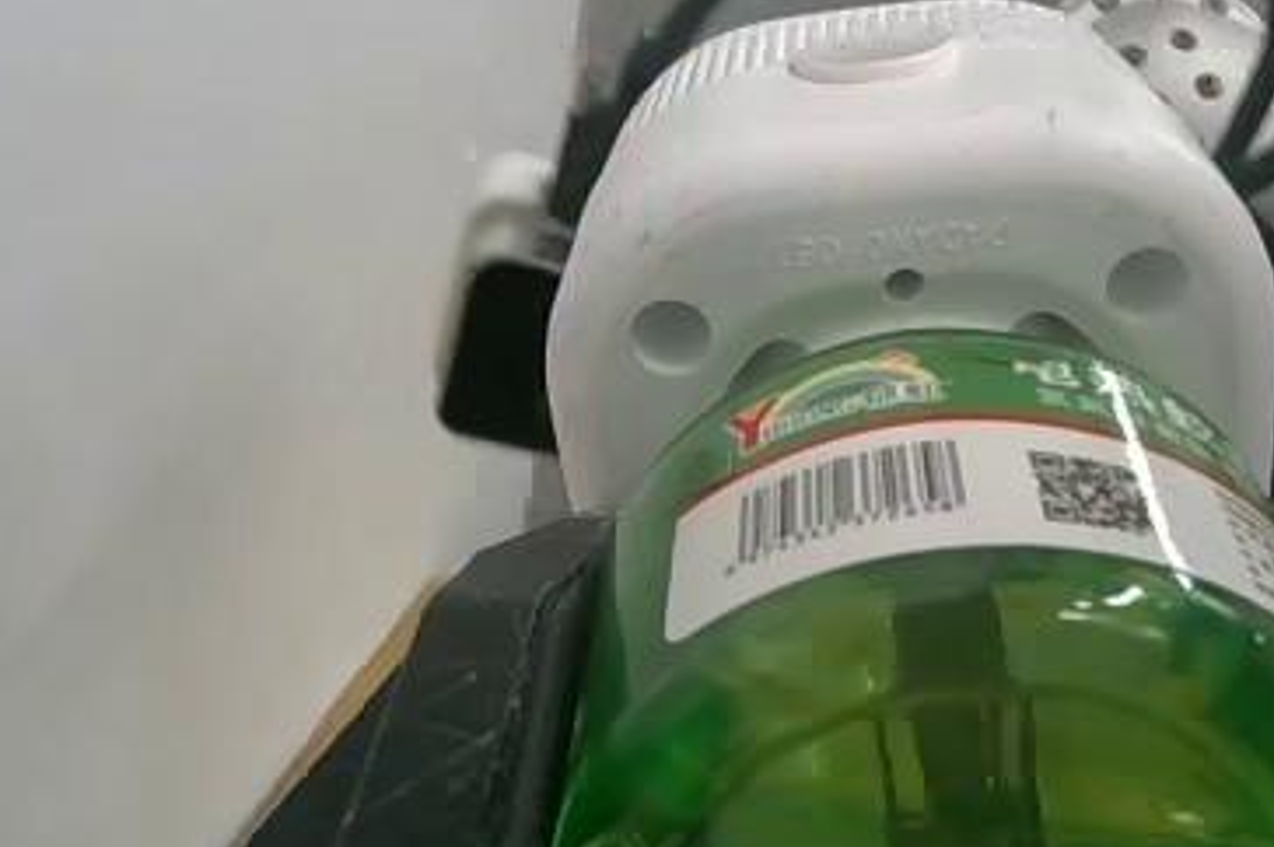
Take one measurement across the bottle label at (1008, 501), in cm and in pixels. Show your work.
Real size ≈ 3.3 cm
Endpoints: (662, 477), (1270, 520)
Apparent size = √((1270 − 662)² + (520 − 477)²) = 610 px
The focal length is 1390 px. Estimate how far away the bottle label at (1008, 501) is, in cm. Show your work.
Depth = focal length × real size / apparent size = 1390 × 3.3 / 610 = 7.5 cm
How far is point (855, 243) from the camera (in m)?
0.10
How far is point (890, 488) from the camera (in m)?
0.07
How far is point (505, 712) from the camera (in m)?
0.07
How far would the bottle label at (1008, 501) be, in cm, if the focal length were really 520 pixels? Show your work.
Depth = focal length × real size / apparent size = 520 × 3.3 / 610 = 2.8 cm
